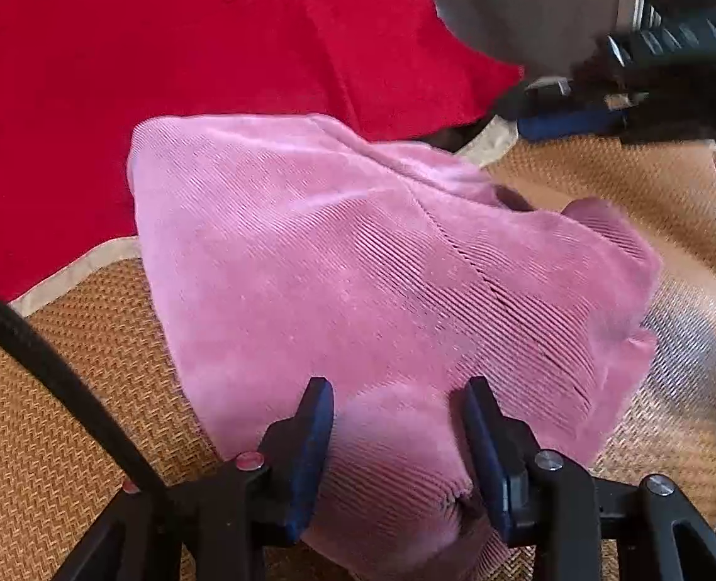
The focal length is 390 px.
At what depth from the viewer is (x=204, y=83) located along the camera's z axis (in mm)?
393

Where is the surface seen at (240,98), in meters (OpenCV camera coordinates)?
(-0.149, -0.232, 0.413)

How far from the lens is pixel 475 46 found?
660 mm

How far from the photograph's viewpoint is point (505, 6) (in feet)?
2.209

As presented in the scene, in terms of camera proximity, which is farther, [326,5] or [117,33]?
[326,5]

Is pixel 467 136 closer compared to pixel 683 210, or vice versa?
pixel 683 210

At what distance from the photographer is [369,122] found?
48.5 cm

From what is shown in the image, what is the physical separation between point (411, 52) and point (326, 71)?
180mm

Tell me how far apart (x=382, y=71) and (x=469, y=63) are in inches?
8.21

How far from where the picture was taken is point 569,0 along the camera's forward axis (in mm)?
545

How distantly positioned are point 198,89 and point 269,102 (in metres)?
0.092

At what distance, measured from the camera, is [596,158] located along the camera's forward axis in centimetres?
43.7

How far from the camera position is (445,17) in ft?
2.063

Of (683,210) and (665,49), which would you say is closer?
(665,49)

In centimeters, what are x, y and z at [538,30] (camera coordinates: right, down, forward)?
(38.8, -58.7, 64.5)

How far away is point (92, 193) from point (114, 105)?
109mm

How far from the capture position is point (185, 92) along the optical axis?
0.384m

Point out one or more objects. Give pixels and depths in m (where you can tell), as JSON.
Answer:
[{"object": "woven mat", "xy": [19, 461]}, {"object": "pink garment", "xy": [371, 285]}, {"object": "red blanket", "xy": [146, 45], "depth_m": 0.354}]
